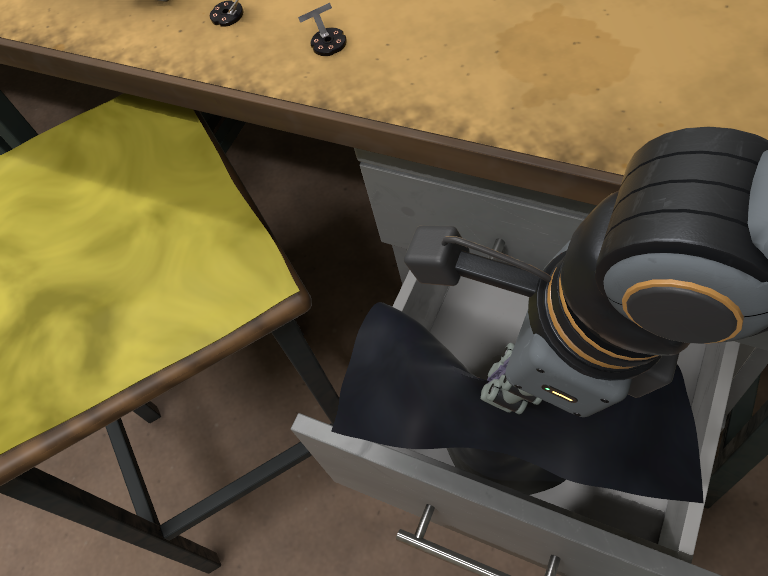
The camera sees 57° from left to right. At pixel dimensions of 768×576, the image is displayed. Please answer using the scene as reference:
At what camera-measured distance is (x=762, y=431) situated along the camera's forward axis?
2.474 ft

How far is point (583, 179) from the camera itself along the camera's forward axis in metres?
0.447

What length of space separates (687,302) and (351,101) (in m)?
0.326

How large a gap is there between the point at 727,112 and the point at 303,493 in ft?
2.943

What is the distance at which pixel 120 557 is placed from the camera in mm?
1138

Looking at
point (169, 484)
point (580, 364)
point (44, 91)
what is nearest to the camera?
point (580, 364)

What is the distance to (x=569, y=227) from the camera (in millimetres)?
591

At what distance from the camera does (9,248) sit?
2.321ft

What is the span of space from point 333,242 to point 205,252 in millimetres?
721

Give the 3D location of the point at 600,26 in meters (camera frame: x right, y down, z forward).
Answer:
(0.156, -0.189, 0.506)

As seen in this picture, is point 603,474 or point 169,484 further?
point 169,484

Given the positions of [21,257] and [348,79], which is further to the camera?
[21,257]

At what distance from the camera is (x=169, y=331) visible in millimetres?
629

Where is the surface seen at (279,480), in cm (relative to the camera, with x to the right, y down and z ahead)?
(-17.3, 31.9, 116.0)

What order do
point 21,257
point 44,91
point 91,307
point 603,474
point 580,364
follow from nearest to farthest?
point 580,364
point 603,474
point 91,307
point 21,257
point 44,91

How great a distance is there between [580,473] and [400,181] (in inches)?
11.60

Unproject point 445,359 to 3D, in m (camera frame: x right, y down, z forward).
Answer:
(0.045, 0.052, 0.514)

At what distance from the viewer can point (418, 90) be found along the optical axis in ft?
1.648

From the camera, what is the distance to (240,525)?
1.133 metres

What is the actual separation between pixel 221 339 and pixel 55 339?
16.0cm

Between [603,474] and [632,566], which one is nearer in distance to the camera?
[603,474]

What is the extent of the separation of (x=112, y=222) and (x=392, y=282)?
2.227 feet

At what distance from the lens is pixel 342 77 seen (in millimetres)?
521
